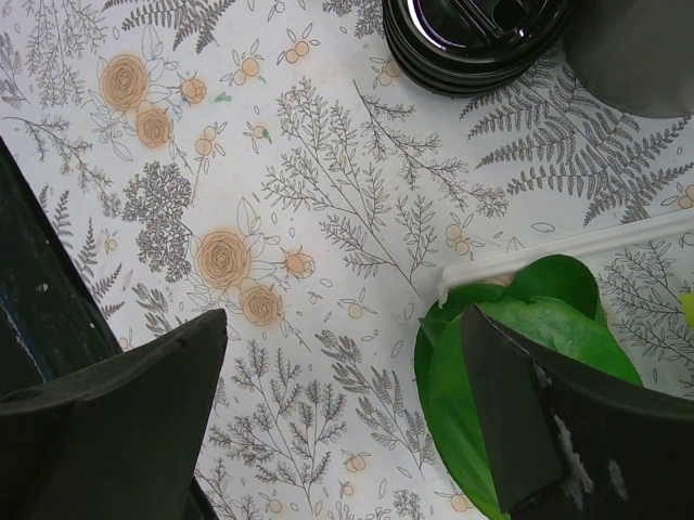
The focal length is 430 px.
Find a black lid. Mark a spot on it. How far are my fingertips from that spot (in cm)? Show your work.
Where the fingertips would meet: pixel (343, 319), depth ≈ 14.9 cm
Black lid: pixel (461, 48), depth ≈ 20.1 cm
Forward = object depth − fingertip depth = 20.1 − 14.9 = 5.2 cm
Right of the fingertips ≈ 5.6 cm
Down from the fingertips ≈ -12.2 cm
Distance = √(forward² + right² + down²) = √(5.2² + 5.6² + (-12.2)²) = 14.4 cm
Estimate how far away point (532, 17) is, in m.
0.192
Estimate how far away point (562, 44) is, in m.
0.233
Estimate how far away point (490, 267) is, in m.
0.246
